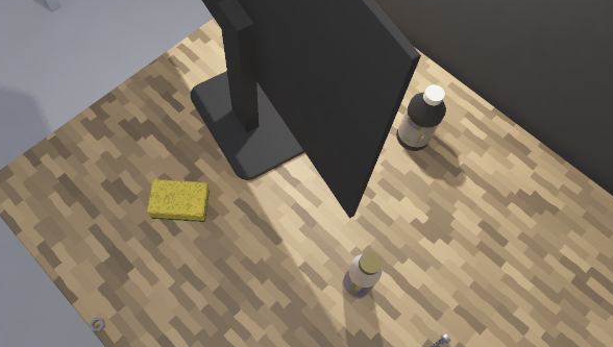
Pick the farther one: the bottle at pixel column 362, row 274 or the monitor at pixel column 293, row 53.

the bottle

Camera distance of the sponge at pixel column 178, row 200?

829 mm

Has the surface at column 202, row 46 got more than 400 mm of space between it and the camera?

yes

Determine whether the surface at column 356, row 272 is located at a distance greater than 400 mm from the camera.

yes

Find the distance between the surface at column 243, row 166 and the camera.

885 mm

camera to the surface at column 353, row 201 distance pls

664 mm

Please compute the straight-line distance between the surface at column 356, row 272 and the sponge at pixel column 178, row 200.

312 mm

